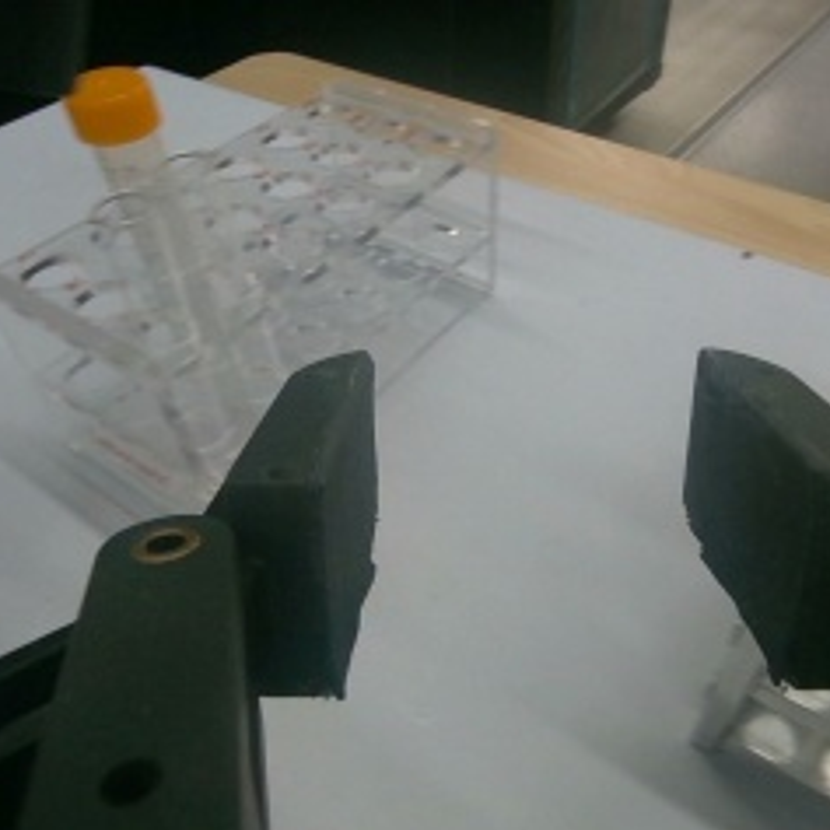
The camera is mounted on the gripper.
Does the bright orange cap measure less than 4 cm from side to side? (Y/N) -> Y.
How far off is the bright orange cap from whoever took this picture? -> 17.9 cm.
